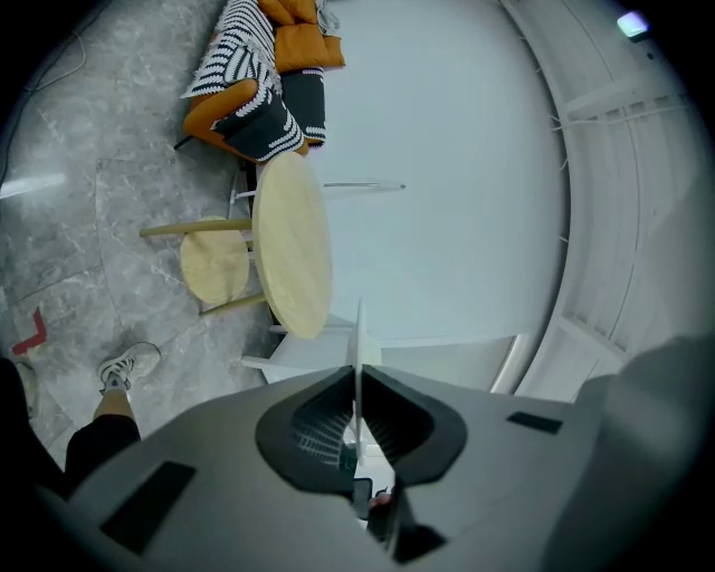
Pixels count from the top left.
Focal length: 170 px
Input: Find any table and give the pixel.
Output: column 294, row 246
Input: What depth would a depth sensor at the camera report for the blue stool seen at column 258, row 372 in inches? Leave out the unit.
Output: Blue stool not visible
